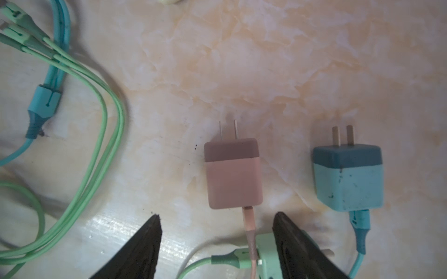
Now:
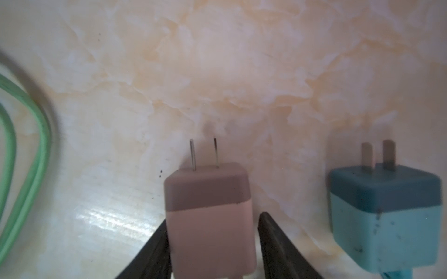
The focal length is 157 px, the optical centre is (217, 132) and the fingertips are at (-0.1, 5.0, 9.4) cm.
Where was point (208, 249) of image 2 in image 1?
[232, 187]
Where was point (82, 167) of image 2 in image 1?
[142, 141]
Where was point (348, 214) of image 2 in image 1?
[324, 173]
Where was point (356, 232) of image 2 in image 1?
[328, 184]
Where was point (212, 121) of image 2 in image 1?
[232, 112]
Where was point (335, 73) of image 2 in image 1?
[314, 82]
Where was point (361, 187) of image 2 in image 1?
[330, 152]
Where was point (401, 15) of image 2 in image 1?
[357, 46]
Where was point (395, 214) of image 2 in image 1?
[352, 169]
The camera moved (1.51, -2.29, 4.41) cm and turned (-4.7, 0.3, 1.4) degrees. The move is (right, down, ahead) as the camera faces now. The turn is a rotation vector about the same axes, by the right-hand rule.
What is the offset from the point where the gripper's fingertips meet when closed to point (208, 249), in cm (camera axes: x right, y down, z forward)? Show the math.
In image 1: (232, 187)
Lens distortion: small
Without the rotation = (232, 187) rotated by (4.7, -0.3, -1.4) degrees = (232, 173)
Parallax in y = 173 − 249 = -76 px
Pixels from centre = 173 − 132 = 41 px
Depth = (focal length × move down − pixels from centre × move ahead) ÷ parallax = (157 × (-2.29) − 41 × 4.41) ÷ (-76) = (-359.53 − 180.81) ÷ (-76) = -540.34 ÷ (-76) = 7.1 cm
Right of the camera ≈ -0.4 cm
Down from the camera ≈ 5.0 cm
Offset = (right, down, depth) − fingertips = (-0.4, 5.0, 7.1) − (-0.1, 5.0, 9.4) = (-0.3, 0.0, -2.3) cm
Would the fingertips close on that exact spot? maybe
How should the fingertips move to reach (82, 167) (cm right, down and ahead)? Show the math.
In image 1: (142, 141)
Lens distortion: small
Without the rotation = (142, 141) rotated by (4.7, -0.3, -1.4) degrees = (141, 130)
Parallax in x = 141 − 82 = 59 px
Pixels from centre = 141 − 217 = -76 px
Depth = (focal length × move right − pixels from centre × move ahead) ÷ parallax = (157 × 1.51 − (-76) × 4.41) ÷ 59 = (237.07 − (-335.16)) ÷ 59 = 572.23 ÷ 59 = 9.7 cm
Right of the camera = (x − centre x) × depth ÷ focal length = (82 − 217) × 9.7 ÷ 157 = -8.3 cm
Down from the camera = (y − centre y) × depth ÷ focal length = (167 − 132) × 9.7 ÷ 157 = 2.2 cm
Offset = (right, down, depth) − fingertips = (-8.3, 2.2, 9.7) − (-0.1, 5.0, 9.4) = (-8.2, -2.8, 0.3) cm
Would the fingertips close on that exact spot? no
